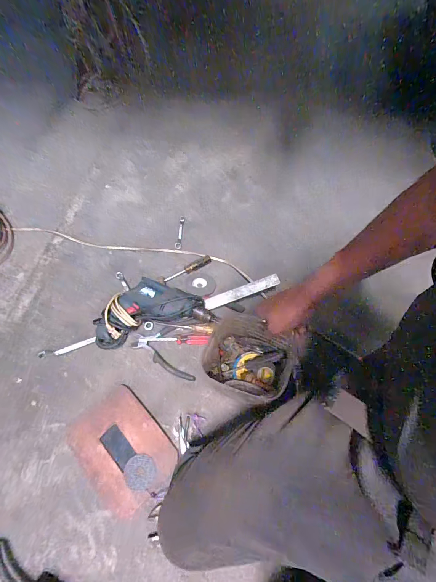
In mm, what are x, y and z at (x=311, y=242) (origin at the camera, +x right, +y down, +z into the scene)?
(256, -132, 800)

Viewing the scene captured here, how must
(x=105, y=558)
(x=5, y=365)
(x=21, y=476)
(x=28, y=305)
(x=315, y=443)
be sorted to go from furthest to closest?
1. (x=28, y=305)
2. (x=5, y=365)
3. (x=21, y=476)
4. (x=105, y=558)
5. (x=315, y=443)

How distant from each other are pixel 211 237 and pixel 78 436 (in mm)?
590

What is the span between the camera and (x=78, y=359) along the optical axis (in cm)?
68.7

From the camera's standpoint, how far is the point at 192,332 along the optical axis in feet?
2.312

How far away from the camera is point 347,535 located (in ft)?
1.034

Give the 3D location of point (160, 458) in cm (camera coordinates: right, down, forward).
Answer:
(-11.8, 34.1, 59.9)

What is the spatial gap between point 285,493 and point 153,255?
0.630 meters

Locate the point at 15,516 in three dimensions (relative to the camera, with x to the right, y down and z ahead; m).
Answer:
(-0.383, 0.426, 0.556)

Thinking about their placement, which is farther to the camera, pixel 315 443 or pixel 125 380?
pixel 125 380

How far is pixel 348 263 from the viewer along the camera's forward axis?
444 millimetres

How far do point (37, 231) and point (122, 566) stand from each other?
0.823m

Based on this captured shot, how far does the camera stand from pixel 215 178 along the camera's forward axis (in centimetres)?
92.0

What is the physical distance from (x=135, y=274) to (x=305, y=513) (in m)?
0.624

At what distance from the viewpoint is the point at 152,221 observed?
856 millimetres

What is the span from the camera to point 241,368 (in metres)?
0.637

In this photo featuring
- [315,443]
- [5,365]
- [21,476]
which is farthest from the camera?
[5,365]

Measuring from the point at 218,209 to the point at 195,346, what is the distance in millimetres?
431

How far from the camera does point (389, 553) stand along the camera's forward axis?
28.2 cm

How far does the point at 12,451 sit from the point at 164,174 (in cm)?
81.3

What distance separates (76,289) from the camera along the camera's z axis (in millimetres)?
779

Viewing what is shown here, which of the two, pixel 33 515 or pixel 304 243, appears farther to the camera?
pixel 304 243
